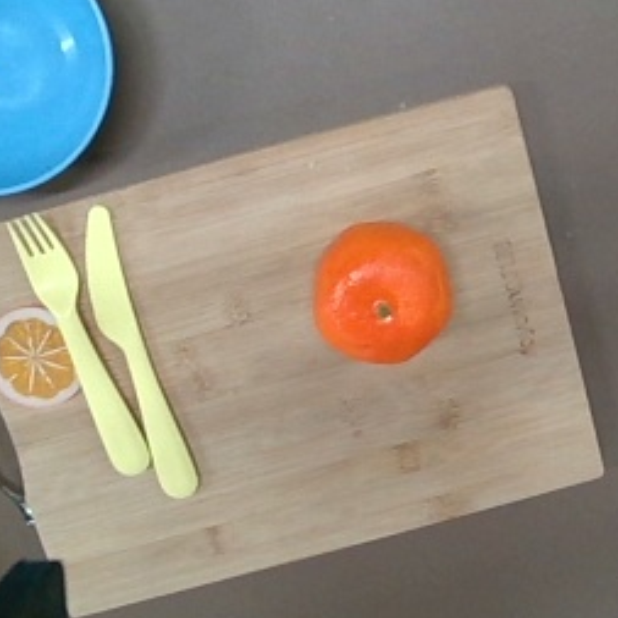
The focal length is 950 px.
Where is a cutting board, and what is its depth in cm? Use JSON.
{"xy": [328, 450], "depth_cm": 54.6}
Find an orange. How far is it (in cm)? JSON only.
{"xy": [382, 279], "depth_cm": 47.0}
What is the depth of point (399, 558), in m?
0.572
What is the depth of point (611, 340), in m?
0.557
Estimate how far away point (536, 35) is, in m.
0.526
